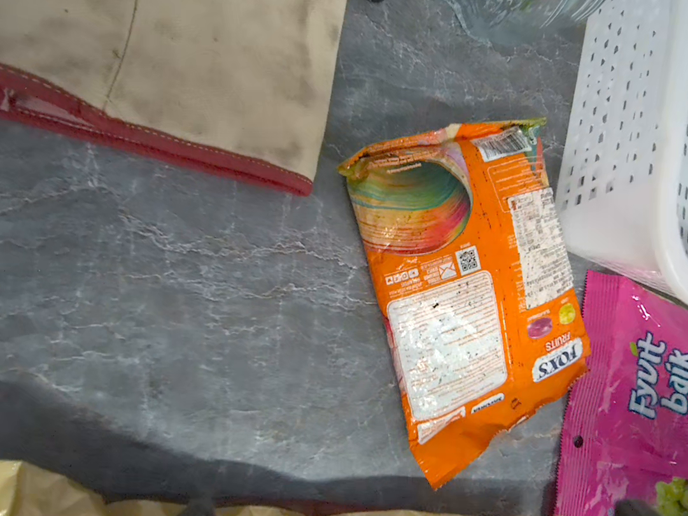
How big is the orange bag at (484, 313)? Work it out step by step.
True size: about 16.1 cm
Opposite edges: (437, 130), (513, 425)
Size in the image = sqrt((513 - 437)^2 + (425 - 130)^2) = 305 px
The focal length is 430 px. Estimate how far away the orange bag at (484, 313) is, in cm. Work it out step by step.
Depth = focal length * true size / size in the image = 430 * 16.1 / 305 = 22.7 cm
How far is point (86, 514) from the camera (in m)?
0.146
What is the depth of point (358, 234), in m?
0.225
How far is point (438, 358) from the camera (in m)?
0.220
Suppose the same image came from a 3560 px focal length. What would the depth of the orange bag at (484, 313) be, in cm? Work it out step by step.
Depth = focal length * true size / size in the image = 3560 * 16.1 / 305 = 187.9 cm
